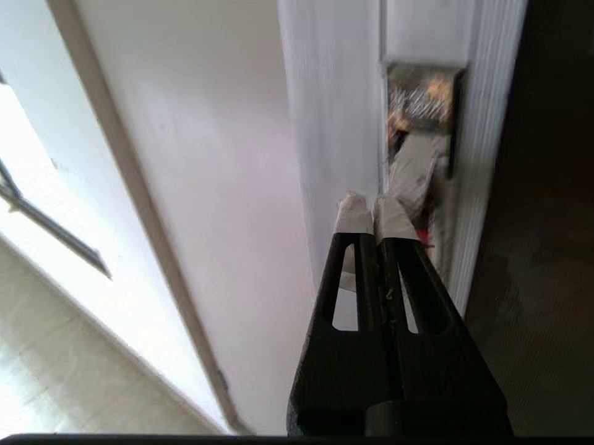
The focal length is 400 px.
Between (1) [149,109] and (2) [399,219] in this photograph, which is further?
(1) [149,109]

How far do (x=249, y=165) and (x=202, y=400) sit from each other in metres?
1.116

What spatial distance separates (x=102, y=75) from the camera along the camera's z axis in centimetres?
76.0

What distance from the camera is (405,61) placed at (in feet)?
0.389

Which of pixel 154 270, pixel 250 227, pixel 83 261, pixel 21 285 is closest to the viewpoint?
pixel 250 227

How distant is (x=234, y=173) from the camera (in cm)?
62.6

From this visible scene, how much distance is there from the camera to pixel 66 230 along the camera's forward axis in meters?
1.743

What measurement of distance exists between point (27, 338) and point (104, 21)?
6.258 ft

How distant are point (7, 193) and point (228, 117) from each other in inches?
79.73

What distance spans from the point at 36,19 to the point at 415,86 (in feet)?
2.774

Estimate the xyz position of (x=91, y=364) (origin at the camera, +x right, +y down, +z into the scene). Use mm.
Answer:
(-908, 632, 1861)

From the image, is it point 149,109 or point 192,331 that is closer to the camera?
point 149,109

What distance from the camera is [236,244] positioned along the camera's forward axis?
2.434 ft

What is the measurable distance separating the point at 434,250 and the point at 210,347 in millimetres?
1131

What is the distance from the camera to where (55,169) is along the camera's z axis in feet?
3.687

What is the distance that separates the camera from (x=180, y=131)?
2.206ft

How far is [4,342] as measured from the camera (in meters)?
2.052

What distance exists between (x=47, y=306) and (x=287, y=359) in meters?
1.830

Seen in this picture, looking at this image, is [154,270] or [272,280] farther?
[154,270]

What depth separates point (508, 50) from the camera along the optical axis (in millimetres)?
99

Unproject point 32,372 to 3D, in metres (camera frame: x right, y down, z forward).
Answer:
(-1.173, 0.670, 1.891)

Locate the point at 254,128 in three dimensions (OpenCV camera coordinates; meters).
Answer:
(-0.055, -0.125, 0.538)

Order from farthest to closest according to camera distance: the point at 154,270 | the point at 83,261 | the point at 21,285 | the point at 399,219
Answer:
the point at 21,285 → the point at 83,261 → the point at 154,270 → the point at 399,219
